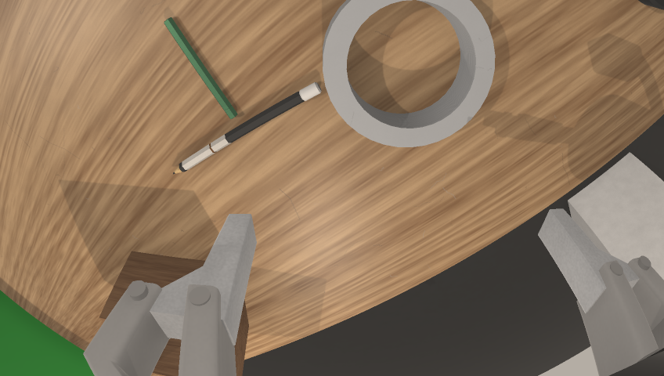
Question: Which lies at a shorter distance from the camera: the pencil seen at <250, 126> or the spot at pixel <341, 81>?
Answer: the spot at pixel <341, 81>

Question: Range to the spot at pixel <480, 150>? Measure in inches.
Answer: 8.9 in

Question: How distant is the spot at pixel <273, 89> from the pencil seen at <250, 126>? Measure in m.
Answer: 0.028 m

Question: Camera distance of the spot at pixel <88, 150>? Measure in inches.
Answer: 8.4 in

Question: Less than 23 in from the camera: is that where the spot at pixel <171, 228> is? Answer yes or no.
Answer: yes

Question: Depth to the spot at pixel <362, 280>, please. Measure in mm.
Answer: 305 mm

